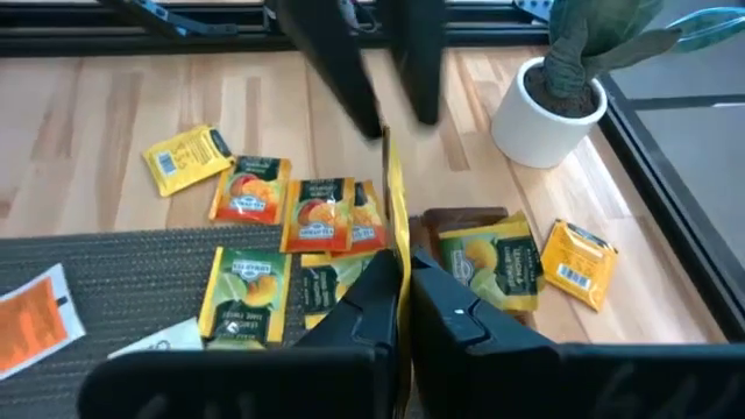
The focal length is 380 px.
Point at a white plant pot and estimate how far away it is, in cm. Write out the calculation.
Location: (546, 116)
Edge pixels: (506, 93), (585, 136)
Apparent size = sqrt((585 - 506)^2 + (136 - 93)^2) = 90 px
Actual size ≈ 8.9 cm
Depth = focal length * actual size / apparent size = 380 * 8.9 / 90 = 37.6 cm
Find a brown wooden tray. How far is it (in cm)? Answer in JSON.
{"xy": [461, 221], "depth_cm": 31.2}
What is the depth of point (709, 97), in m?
1.878
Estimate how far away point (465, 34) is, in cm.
50.4
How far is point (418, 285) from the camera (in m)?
0.085
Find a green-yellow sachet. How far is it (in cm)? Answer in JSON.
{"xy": [494, 268], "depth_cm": 29.4}
